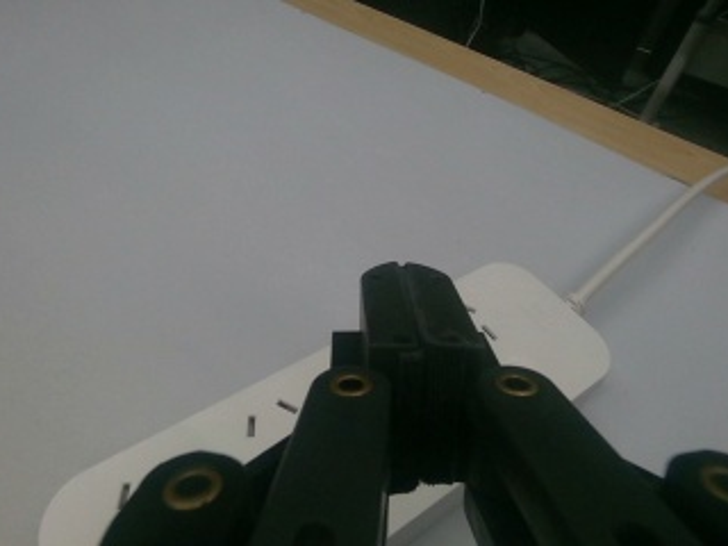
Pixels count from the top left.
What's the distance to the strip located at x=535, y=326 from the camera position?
Somewhere near 20.2 centimeters.
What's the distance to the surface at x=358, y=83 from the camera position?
Somewhere near 38.1 centimeters.
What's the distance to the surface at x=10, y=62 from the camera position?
Somewhere near 36.2 centimeters.
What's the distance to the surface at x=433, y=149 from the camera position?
Somewhere near 33.3 centimeters.
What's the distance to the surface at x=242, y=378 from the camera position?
Somewhere near 21.0 centimeters.
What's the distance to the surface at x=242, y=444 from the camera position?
Somewhere near 16.0 centimeters.
